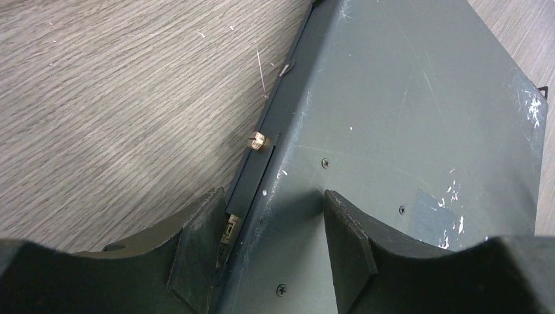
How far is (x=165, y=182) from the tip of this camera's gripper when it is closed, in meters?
0.060

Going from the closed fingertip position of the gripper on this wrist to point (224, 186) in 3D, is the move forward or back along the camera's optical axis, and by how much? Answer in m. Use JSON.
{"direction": "forward", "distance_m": 0.022}

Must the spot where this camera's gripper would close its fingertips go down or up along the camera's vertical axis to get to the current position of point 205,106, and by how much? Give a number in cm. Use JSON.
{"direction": "up", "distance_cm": 4.9}

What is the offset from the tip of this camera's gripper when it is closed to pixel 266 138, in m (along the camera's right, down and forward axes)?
(-0.003, -0.029, 0.007)

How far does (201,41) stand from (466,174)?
8.60 inches

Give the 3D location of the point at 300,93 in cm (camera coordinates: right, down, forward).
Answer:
(1.2, -3.6, 15.3)

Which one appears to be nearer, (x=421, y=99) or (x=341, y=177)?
(x=341, y=177)

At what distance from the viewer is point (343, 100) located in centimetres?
16.4

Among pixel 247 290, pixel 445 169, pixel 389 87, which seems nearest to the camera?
pixel 247 290

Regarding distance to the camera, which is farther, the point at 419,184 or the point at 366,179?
the point at 419,184

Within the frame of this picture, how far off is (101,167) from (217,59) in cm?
9.1

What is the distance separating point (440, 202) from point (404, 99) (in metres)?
0.079

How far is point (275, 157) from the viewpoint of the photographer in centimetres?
14.2

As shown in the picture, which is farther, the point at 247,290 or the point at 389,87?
the point at 389,87

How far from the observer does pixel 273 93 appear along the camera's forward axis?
18.4 cm

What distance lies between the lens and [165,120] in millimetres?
158

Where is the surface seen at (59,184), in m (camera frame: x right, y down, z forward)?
(-0.103, 0.012, 0.132)

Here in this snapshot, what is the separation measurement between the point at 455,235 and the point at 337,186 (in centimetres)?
12.0

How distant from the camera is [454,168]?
214 millimetres

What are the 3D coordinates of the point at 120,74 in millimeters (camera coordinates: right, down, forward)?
(-83, -45, 148)

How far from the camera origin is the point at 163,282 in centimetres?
6.8

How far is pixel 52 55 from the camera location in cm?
13.5

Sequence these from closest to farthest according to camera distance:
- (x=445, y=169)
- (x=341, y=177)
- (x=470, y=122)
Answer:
(x=341, y=177)
(x=445, y=169)
(x=470, y=122)

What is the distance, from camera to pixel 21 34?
0.130m

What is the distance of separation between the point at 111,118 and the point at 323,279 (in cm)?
13.8

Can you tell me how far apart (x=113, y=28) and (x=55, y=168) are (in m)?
0.078

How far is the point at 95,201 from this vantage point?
0.139 metres
